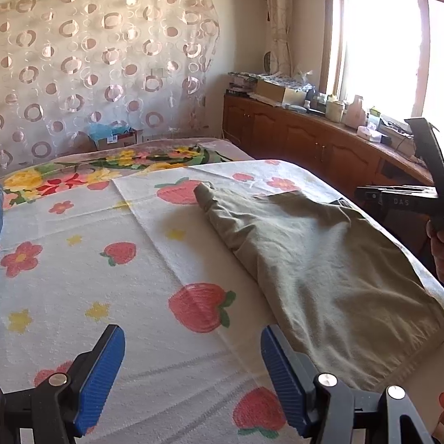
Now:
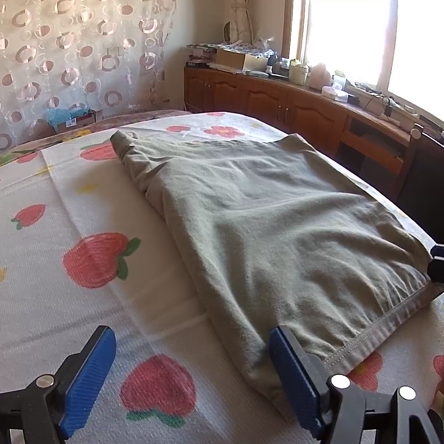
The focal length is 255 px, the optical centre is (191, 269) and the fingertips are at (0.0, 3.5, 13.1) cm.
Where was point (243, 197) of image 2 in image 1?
[311, 259]
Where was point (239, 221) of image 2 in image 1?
[311, 284]
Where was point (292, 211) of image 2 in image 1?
[346, 274]
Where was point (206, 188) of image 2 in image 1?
[288, 256]
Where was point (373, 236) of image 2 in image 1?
[402, 295]
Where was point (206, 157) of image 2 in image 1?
[275, 215]
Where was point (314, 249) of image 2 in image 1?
[361, 310]
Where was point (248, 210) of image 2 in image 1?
[316, 272]
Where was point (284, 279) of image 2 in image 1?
[343, 334]
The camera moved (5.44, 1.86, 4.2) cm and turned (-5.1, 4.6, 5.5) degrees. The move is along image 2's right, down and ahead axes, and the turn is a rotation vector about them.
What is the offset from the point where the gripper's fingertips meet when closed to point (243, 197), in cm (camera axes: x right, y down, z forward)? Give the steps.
In image 1: (311, 259)
Lens distortion: too large to triangulate
Depth ≈ 19.0 cm
Right of the camera ≈ 4.1 cm
Down from the camera ≈ -5.6 cm
Offset = (right, down, depth) - fingertips = (4.1, -5.6, 19.0) - (0.0, 3.5, 13.1) = (4.1, -9.1, 5.9) cm
Between the fingers? no
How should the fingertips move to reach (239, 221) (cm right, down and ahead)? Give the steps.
In image 1: (311, 284)
Lens distortion: too large to triangulate
Depth ≈ 16.3 cm
Right of the camera = (x - centre x) · depth / focal length = (239 - 191) · 16.3 / 255 = 3.1 cm
Down from the camera = (y - centre y) · depth / focal length = (221 - 269) · 16.3 / 255 = -3.1 cm
Offset = (right, down, depth) - fingertips = (3.1, -3.1, 16.3) - (0.0, 3.5, 13.1) = (3.1, -6.6, 3.2) cm
Between the fingers? no
